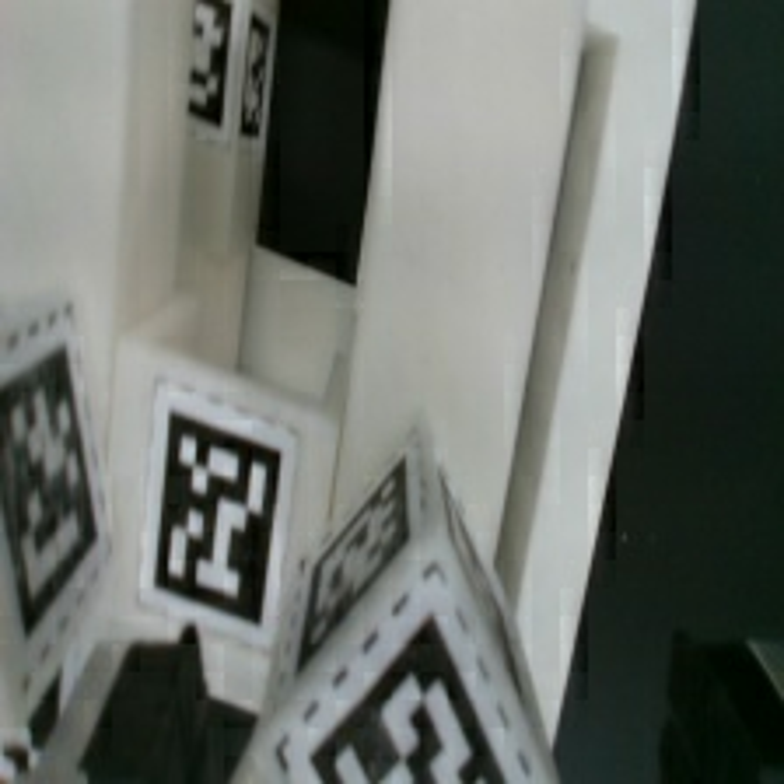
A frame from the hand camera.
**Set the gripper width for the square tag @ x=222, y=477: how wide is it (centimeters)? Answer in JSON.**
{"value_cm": 2.5}

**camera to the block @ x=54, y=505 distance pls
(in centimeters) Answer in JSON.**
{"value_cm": 8.7}

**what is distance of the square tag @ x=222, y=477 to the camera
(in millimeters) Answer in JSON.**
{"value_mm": 104}

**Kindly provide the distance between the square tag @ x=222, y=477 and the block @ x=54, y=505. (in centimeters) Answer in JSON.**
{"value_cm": 2.7}

